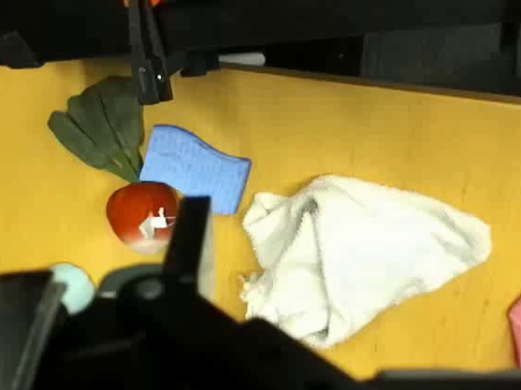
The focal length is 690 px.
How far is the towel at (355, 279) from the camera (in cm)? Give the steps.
Physical size ≈ 16.0 cm
Endpoints: (341, 341), (379, 185)
Size in the image = √((379 − 341)² + (341 − 185)²) = 161 px
Distance = focal length × physical size / size in the image = 690 × 16.0 / 161 = 68.6 cm
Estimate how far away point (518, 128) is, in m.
0.647
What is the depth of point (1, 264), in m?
0.875
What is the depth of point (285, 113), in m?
0.704
